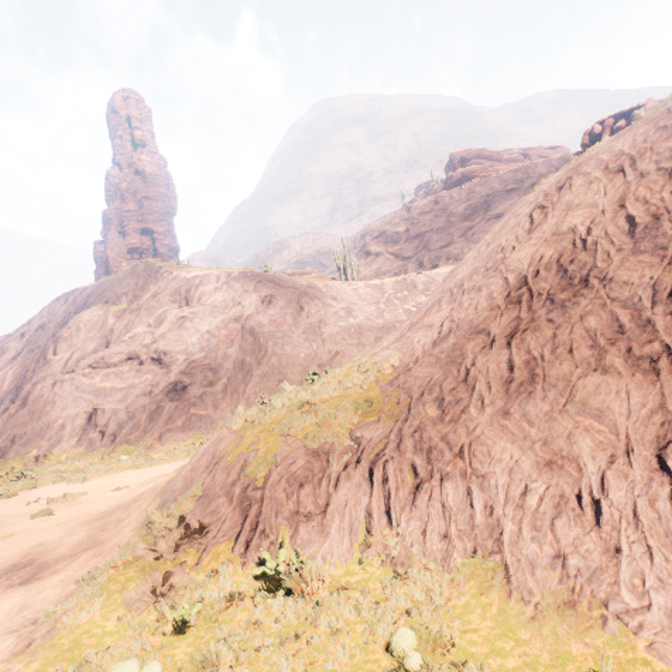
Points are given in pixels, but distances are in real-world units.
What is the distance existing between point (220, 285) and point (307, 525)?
76.2 feet

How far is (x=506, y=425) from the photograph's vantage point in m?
7.11

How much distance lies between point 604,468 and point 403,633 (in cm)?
325

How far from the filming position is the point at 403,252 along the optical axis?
53.9 m

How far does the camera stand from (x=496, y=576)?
570 cm

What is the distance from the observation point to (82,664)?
587 centimetres

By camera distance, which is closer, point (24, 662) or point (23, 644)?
point (24, 662)

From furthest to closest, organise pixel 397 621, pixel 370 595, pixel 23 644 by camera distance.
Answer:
pixel 23 644 → pixel 370 595 → pixel 397 621

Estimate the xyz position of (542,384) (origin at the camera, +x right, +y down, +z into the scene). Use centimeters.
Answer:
(336, 79, 722)

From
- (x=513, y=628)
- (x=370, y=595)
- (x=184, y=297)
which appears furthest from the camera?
(x=184, y=297)

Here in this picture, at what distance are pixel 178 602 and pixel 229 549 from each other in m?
1.04

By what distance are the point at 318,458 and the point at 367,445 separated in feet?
3.20

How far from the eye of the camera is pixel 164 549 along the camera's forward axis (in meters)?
7.63

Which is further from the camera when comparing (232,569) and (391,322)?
(391,322)

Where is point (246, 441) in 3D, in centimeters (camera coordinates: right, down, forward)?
(-201, 236, 1027)

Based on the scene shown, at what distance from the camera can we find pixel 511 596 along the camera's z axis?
5436mm

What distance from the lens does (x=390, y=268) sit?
177 feet

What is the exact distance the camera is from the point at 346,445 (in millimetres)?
8618

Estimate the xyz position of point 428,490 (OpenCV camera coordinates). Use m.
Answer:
(1.48, 2.46, 7.19)

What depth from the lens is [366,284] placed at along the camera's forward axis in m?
37.3

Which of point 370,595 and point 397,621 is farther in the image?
point 370,595

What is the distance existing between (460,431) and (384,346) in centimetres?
630

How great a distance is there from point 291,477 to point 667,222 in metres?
8.11
